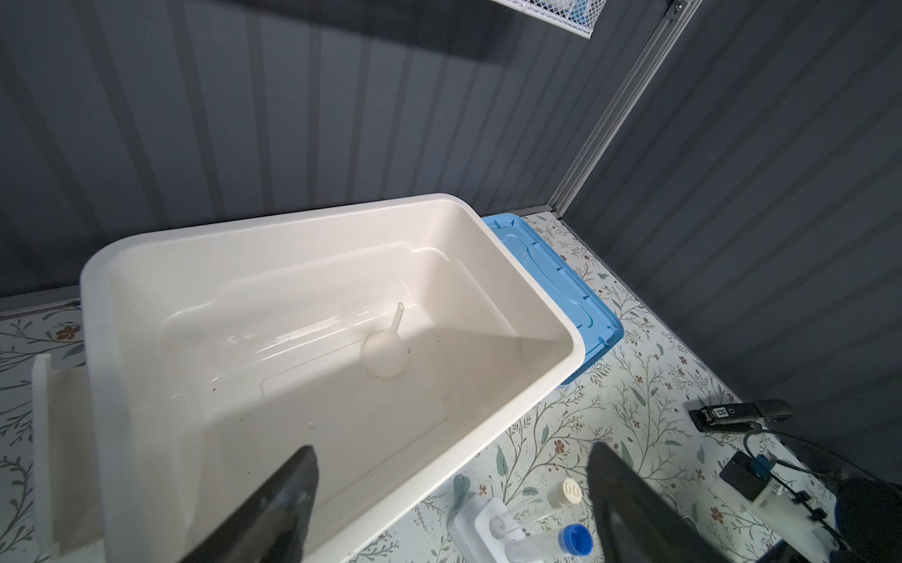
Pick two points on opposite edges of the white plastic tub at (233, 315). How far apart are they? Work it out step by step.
Real size ~ 32.7 cm
Edge pixels: (94, 416), (583, 351)
Apparent size = sqrt((583 - 94)**2 + (416 - 351)**2) = 493 px
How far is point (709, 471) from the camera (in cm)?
46.9
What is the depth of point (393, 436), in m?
0.355
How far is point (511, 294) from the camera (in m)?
0.349
